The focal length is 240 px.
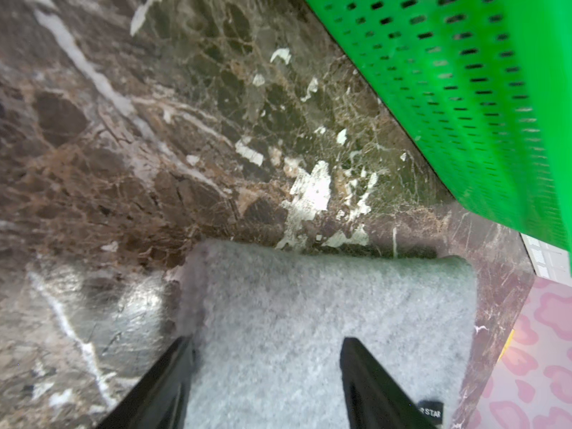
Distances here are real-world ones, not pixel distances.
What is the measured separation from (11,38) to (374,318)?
223 mm

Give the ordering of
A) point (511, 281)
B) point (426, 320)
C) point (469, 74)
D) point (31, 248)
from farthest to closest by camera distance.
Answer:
point (511, 281), point (426, 320), point (469, 74), point (31, 248)

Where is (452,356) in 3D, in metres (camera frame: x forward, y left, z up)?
(0.259, -0.169, -0.135)

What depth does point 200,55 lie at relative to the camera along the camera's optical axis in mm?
105

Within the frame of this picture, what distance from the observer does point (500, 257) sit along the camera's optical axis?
0.389 meters

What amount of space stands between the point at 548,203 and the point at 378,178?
0.100 metres

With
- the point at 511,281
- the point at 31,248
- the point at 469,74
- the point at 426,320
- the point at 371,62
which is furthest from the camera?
the point at 511,281

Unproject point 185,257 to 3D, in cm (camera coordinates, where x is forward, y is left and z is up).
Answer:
(12.1, 5.3, -2.1)

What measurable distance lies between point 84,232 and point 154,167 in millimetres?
38

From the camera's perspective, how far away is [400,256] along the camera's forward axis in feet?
0.765

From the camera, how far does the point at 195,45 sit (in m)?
0.104

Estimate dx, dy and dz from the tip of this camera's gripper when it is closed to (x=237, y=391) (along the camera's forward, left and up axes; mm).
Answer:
(28, 18, -36)

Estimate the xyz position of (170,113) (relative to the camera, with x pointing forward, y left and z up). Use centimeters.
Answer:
(10.4, 5.2, 4.2)

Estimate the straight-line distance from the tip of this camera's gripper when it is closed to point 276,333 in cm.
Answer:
3.7

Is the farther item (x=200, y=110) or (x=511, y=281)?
(x=511, y=281)

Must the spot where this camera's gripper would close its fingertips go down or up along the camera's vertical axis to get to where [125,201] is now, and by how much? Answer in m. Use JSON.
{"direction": "up", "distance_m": 0.055}

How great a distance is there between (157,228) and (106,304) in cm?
4.0

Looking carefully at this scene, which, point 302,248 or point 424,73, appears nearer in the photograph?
point 424,73

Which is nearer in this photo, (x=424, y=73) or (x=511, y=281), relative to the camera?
(x=424, y=73)

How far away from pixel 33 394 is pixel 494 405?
808 mm

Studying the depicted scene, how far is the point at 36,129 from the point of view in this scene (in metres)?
0.081

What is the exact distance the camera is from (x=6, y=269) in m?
0.084

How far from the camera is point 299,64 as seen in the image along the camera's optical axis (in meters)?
0.133

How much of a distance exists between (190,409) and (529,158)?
8.21 inches

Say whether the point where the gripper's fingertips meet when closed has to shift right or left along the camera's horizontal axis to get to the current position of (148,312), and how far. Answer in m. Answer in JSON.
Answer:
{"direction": "left", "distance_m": 0.063}

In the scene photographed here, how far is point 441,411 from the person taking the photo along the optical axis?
269mm

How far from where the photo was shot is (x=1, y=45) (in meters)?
0.072
